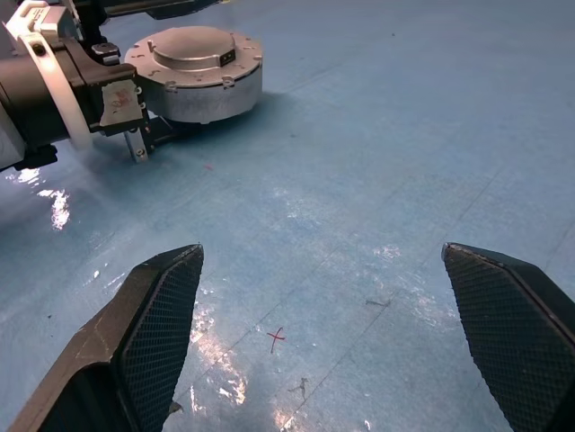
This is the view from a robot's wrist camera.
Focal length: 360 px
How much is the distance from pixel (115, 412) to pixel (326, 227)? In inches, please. Roughly 6 in.
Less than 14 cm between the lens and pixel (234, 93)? no
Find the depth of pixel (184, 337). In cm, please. I'd estimate 9 cm.
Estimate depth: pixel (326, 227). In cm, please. 19 cm from the camera.
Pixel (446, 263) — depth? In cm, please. Estimated at 10 cm.
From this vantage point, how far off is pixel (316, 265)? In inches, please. Pixel (316, 265) sits about 7 in away.
